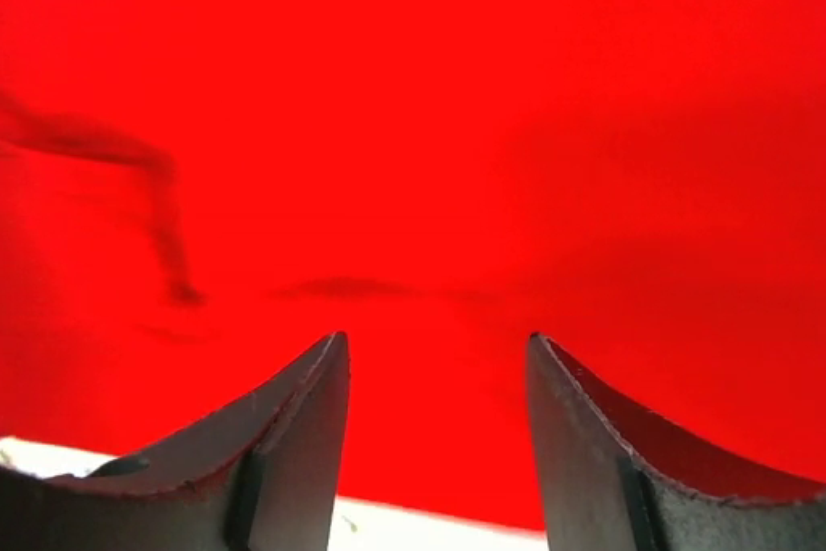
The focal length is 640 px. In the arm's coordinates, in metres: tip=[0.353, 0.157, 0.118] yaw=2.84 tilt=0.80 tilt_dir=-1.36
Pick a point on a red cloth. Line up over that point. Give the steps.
Red cloth: at (493, 87)
Spot straight below the gripper: (560, 272)
Offset right in the picture ~ -0.027 m
Offset up in the picture ~ 0.068 m
Picture right, in the arm's axes = (cos(yaw), sin(yaw)) = (cos(2.84), sin(2.84)) = (-0.955, 0.297)
Picture up, in the arm's axes = (-sin(yaw), cos(yaw)) = (-0.297, -0.955)
Move = offset right * picture right + offset up * picture up = -0.027 * (-0.955, 0.297) + 0.068 * (-0.297, -0.955) = (0.006, -0.073) m
Target = tip + move = (0.353, 0.157) + (0.006, -0.073) = (0.359, 0.084) m
Length of the move = sqrt(0.006**2 + (-0.073)**2) = 0.073 m
Lined up already (within 0.02 m)? 0.073 >= 0.02, so no
